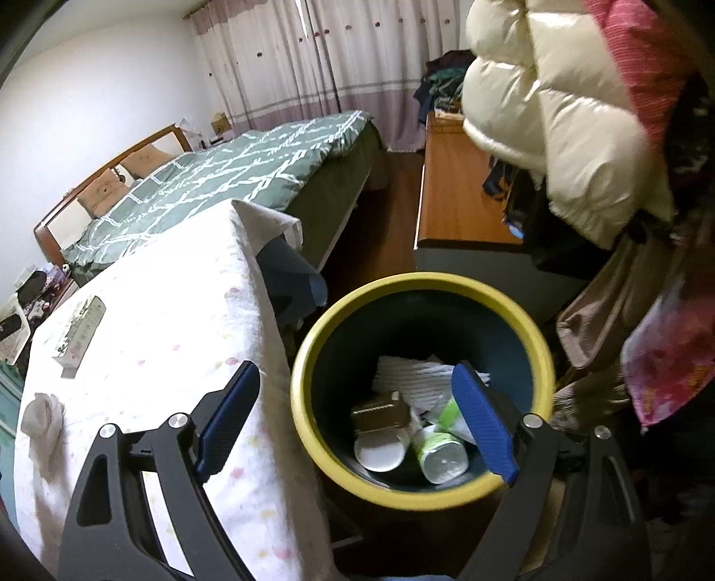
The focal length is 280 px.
Input: I want to know how far the small carton seen at (380, 414) is from the camera. (Unit: inches) Digits only.
Output: 10.3
Input: What's the distance from my viewpoint to the wooden desk seen at (452, 197) in inches? Digits only.
Output: 25.4
Input: Distance, the small carton seen at (380, 414) to the yellow-rimmed dark bin seen at (309, 358) in inches? Digits only.
Output: 3.7
Input: Work out how far the wooden desk seen at (452, 197) is from the green-and-white can seen at (440, 454). (Unit: inches) Digits only.
Output: 23.6
Input: What is the distance between the camera and the yellow-rimmed dark bin seen at (309, 358) in inches? Digits only.
Output: 9.7
